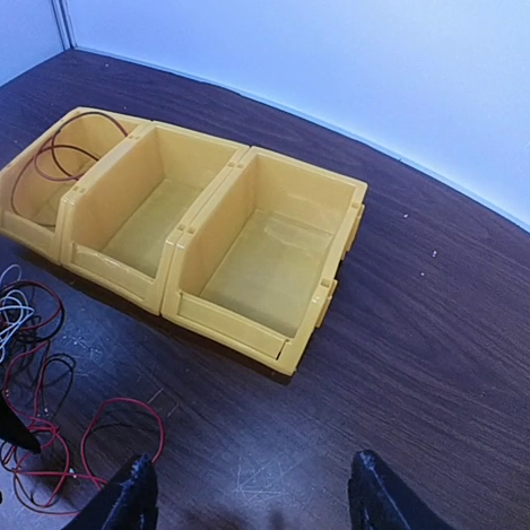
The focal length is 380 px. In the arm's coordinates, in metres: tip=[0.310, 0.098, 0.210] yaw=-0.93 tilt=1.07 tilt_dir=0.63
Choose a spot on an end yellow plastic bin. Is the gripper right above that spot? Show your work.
End yellow plastic bin: at (250, 285)
Going straight down, the gripper lands at: (247, 503)
Offset right in the picture: about 0.003 m
Offset up in the picture: about 0.195 m
Picture right, in the arm's axes = (cos(yaw), sin(yaw)) = (cos(-0.93), sin(-0.93)) = (0.598, -0.802)
Picture up, in the arm's axes = (-sin(yaw), cos(yaw)) = (0.802, 0.598)
Move = offset right * picture right + offset up * picture up = 0.003 * (0.598, -0.802) + 0.195 * (0.802, 0.598) = (0.158, 0.114) m
Goal = tip + move = (0.310, 0.098) + (0.158, 0.114) = (0.468, 0.212) m
Length of the move = sqrt(0.158^2 + 0.114^2) = 0.195 m
Lined up (within 0.02 m)? 0.195 >= 0.02, so no
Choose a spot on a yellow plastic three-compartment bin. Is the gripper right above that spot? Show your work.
Yellow plastic three-compartment bin: at (225, 236)
Going straight down, the gripper lands at: (247, 503)
Offset right in the picture: about -0.021 m
Offset up in the picture: about 0.231 m
Picture right, in the arm's axes = (cos(yaw), sin(yaw)) = (cos(-0.93), sin(-0.93)) = (0.598, -0.802)
Picture up, in the arm's axes = (-sin(yaw), cos(yaw)) = (0.802, 0.598)
Move = offset right * picture right + offset up * picture up = -0.021 * (0.598, -0.802) + 0.231 * (0.802, 0.598) = (0.173, 0.155) m
Goal = tip + move = (0.310, 0.098) + (0.173, 0.155) = (0.483, 0.253) m
Length of the move = sqrt(0.173^2 + 0.155^2) = 0.232 m
Lined up (within 0.02 m)? 0.232 >= 0.02, so no
